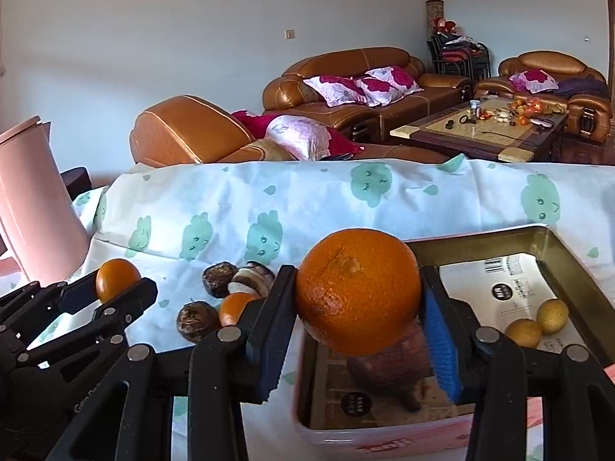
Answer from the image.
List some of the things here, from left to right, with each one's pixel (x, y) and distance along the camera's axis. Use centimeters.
1. brown leather sofa: [184, 129], 113.5 cm
2. brown mushroom: [195, 320], 21.3 cm
3. brown mushroom: [216, 278], 25.8 cm
4. brown mushroom: [254, 275], 24.8 cm
5. brown leather sofa: [288, 93], 244.9 cm
6. pink floral pillow: [306, 139], 137.2 cm
7. pink floral pillow: [336, 91], 237.3 cm
8. pink floral pillow: [378, 92], 262.4 cm
9. pink floral pillow: [396, 76], 295.9 cm
10. wooden coffee table: [443, 131], 165.2 cm
11. pink floral pillow: [534, 81], 287.4 cm
12. brown leather sofa: [590, 116], 240.2 cm

